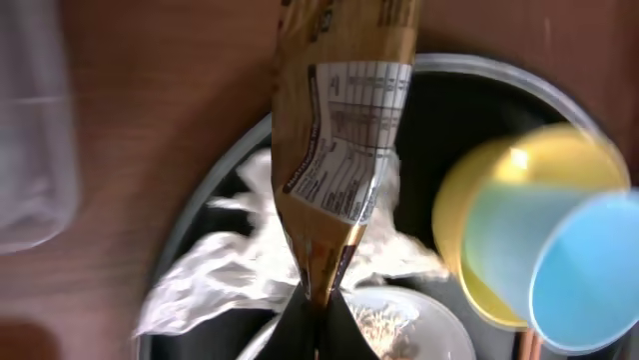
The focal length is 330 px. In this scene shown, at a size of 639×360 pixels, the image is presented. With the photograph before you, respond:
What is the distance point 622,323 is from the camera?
0.506 feet

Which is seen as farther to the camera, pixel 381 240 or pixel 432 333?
pixel 432 333

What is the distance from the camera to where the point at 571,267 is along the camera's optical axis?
0.562 feet

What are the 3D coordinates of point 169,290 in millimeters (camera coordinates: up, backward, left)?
(-57, -169, 80)

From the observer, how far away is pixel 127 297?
0.612 feet

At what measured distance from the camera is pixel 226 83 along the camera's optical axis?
17.7 cm

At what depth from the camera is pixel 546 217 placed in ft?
0.462

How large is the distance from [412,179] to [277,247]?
98 mm

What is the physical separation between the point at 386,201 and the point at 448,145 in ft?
0.201

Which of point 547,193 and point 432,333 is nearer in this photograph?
point 547,193

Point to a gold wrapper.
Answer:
(344, 150)

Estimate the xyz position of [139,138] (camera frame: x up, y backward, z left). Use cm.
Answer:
(2.3, -17.2, 9.7)

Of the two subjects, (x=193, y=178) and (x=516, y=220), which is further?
(x=193, y=178)

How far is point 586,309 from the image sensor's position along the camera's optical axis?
16.1 centimetres

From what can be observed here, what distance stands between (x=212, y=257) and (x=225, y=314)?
4.5 centimetres

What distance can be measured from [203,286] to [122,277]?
0.050m

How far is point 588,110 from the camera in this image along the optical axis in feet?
0.782

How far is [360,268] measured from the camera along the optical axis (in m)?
0.189
